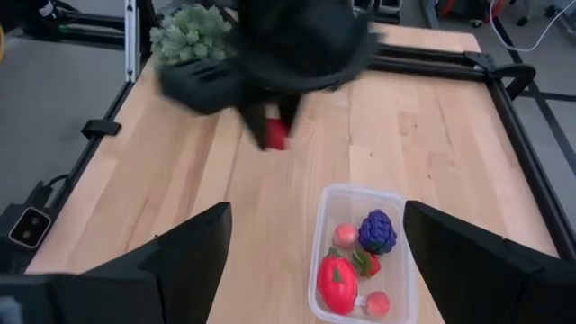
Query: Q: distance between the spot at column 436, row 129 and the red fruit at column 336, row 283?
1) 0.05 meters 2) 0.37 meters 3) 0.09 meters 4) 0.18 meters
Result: 2) 0.37 meters
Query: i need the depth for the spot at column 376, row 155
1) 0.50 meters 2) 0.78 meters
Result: 1) 0.50 meters
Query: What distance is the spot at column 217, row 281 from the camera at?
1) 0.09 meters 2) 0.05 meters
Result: 1) 0.09 meters
